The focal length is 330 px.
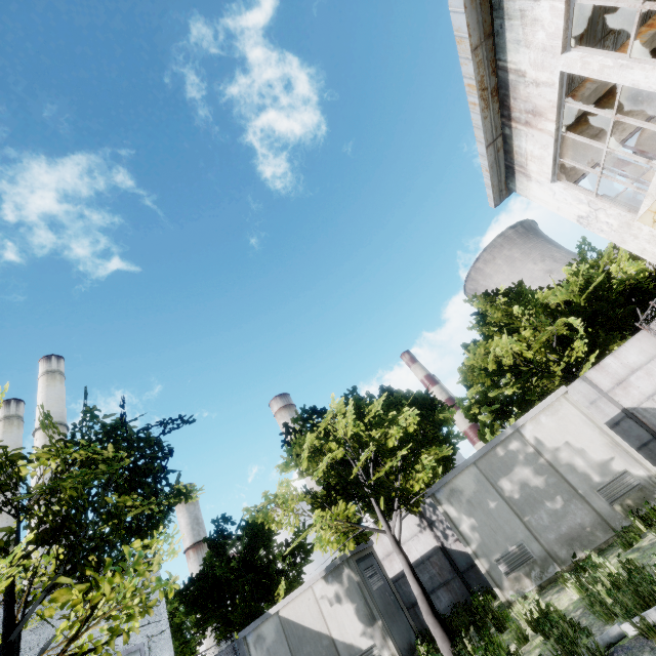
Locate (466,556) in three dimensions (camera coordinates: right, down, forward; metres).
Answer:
(5.46, 8.96, 12.89)

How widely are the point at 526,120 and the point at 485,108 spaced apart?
1217mm

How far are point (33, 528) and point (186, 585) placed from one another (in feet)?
49.1

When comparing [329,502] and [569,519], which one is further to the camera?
[329,502]

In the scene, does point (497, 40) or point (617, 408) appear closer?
point (497, 40)

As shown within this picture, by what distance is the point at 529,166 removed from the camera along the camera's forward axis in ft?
35.4

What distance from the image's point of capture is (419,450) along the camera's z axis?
10766 mm

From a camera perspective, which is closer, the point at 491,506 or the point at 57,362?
the point at 491,506

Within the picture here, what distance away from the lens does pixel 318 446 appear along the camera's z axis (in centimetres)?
1084

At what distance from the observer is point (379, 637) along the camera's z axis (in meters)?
10.2

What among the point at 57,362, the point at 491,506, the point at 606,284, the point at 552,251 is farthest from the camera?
the point at 552,251

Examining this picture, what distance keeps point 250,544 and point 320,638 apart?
417 inches

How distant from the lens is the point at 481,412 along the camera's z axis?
22.0 metres

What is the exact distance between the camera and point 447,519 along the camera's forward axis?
34.2 feet

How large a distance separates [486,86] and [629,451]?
10.9 metres

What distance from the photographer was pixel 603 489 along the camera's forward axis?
892cm

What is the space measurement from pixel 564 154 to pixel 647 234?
458 centimetres

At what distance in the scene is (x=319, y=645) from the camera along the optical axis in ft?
35.9

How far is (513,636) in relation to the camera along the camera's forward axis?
6.71 meters

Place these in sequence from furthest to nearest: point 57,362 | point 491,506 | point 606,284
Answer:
1. point 57,362
2. point 606,284
3. point 491,506

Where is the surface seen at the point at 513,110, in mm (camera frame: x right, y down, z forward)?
(5411, -6371, 9594)

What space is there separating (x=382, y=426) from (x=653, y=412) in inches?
386

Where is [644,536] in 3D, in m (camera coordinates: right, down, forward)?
(7.27, 4.80, 7.54)
